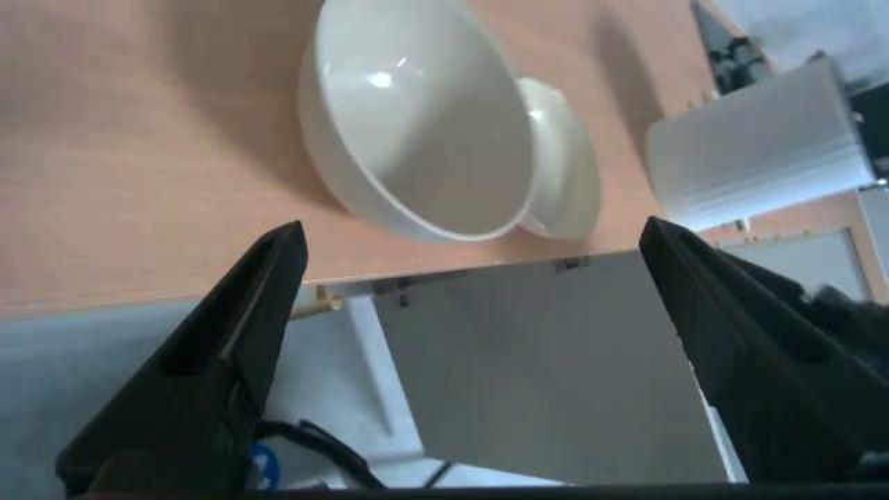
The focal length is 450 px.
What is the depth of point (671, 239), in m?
0.111
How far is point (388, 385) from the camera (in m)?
1.110
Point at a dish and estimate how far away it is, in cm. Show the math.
Position in the image: (564, 159)
Opposite edges: (558, 91), (561, 240)
Span in pixels = √((561 − 558)² + (240 − 91)²) = 149 px
Real span ≈ 12.9 cm
Depth = focal length × real span / span in pixels = 450 × 12.9 / 149 = 39.0 cm
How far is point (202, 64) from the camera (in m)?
0.202
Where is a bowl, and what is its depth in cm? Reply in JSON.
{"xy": [416, 132], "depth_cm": 27.6}
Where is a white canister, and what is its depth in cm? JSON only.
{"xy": [757, 146], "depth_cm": 48.1}
